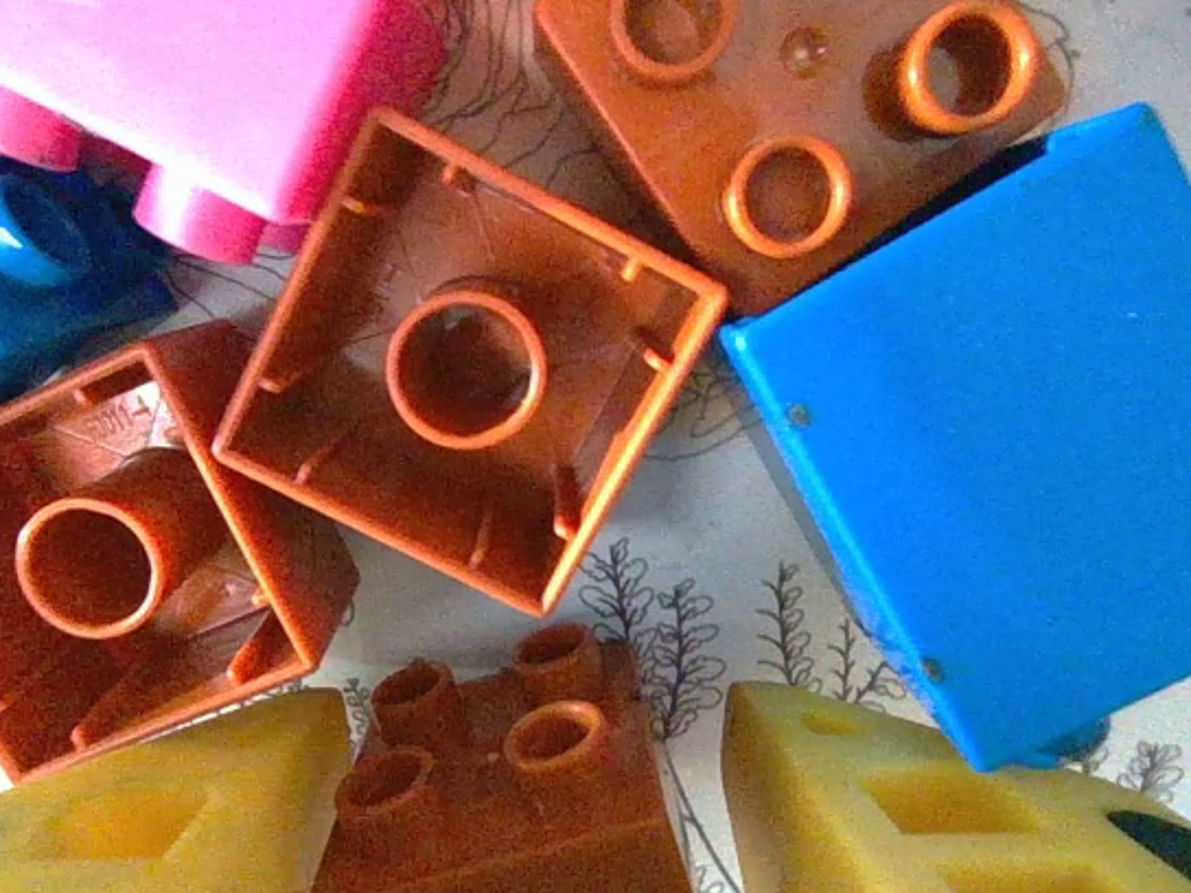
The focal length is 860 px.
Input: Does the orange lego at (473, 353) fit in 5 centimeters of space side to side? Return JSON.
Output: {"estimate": true}
